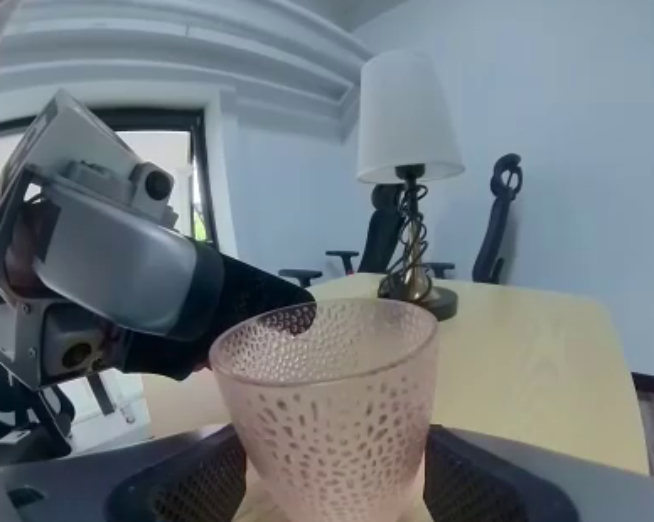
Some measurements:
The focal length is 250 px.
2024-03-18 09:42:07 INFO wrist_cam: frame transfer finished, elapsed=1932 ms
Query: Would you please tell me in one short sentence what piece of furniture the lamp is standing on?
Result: The lamp is standing on the table.
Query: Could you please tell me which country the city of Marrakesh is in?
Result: Morocco
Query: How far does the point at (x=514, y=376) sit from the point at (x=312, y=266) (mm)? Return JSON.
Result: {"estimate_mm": 1607}
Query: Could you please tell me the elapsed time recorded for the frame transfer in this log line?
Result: 1932 ms
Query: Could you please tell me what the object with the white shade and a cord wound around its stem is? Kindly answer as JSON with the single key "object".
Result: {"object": "table lamp"}
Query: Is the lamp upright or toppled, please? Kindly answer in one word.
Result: Upright
